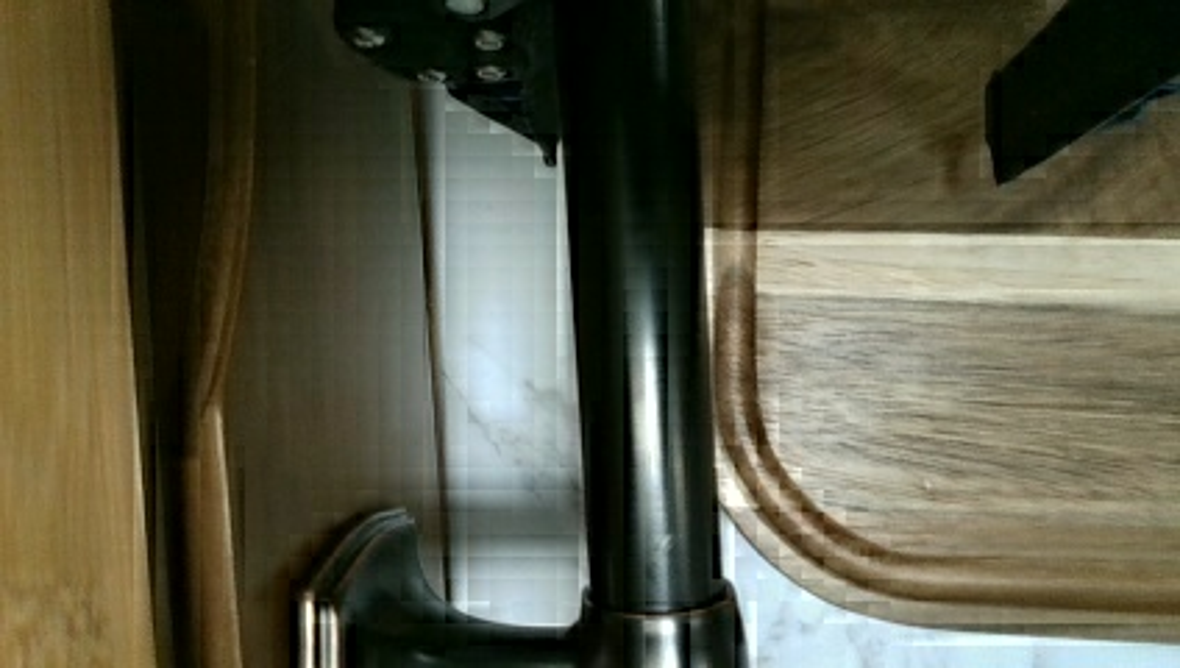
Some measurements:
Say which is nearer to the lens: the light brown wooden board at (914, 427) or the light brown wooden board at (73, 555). The light brown wooden board at (73, 555)
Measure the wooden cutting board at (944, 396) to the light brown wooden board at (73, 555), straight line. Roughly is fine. 17 cm
